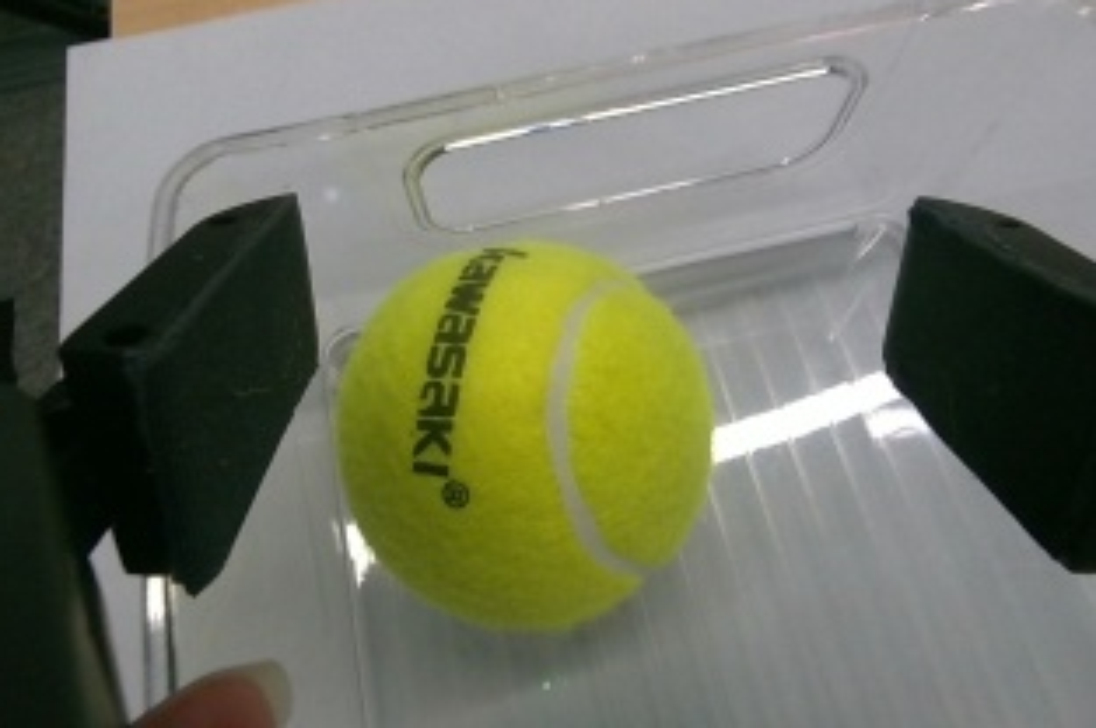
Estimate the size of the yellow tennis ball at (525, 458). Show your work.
Physical span ≈ 6.3 cm
Endpoints: (525, 243), (525, 628)
Apparent span = 628 - 243 = 385 px
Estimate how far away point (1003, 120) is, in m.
0.207
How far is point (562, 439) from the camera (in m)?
0.113
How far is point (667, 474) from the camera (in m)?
0.123
